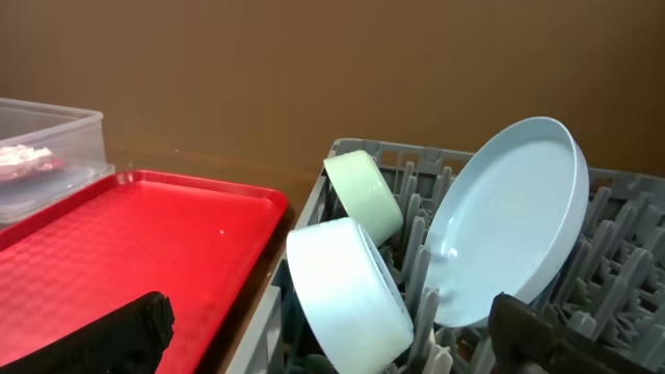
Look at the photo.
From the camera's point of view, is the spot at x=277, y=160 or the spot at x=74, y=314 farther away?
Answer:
spot at x=277, y=160
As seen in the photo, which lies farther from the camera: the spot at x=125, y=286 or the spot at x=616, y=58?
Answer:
spot at x=616, y=58
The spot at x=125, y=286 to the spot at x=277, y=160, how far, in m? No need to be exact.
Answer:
0.38
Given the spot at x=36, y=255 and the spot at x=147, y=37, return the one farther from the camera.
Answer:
spot at x=147, y=37
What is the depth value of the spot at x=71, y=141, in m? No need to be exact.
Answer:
0.49
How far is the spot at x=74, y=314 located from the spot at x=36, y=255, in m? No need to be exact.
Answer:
0.13
